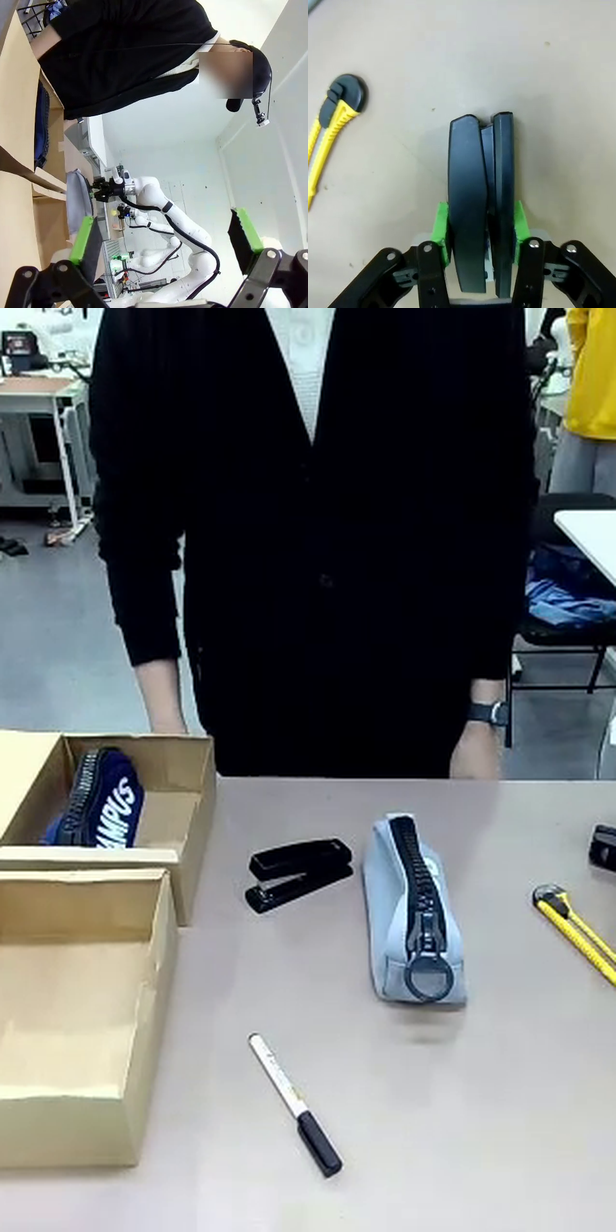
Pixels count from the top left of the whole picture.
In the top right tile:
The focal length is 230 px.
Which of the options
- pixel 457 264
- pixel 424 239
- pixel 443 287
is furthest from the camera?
pixel 457 264

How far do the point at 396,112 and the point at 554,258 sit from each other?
0.130m

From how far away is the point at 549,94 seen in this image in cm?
13.2

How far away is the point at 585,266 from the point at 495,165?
0.226 feet

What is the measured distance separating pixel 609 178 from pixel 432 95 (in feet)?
0.421

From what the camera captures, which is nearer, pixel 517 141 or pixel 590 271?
pixel 590 271

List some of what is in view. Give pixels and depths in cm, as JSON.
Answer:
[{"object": "yellow utility knife", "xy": [323, 151], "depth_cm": 16.6}, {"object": "black stapler", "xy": [468, 160], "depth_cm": 12.8}]

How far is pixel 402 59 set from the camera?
0.147 meters

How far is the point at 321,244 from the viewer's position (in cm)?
19.6

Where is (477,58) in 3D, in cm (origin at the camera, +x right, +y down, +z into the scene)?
(1.0, -6.0, 13.7)

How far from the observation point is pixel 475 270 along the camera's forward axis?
137 millimetres

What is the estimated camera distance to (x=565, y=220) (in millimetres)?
143

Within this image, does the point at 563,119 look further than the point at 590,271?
Yes

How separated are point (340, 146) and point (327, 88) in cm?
5.0

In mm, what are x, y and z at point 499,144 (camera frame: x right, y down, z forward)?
(20, -5, 122)

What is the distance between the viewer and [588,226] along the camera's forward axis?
0.458ft

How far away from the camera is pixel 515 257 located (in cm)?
11.3

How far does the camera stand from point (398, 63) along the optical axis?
0.148 m
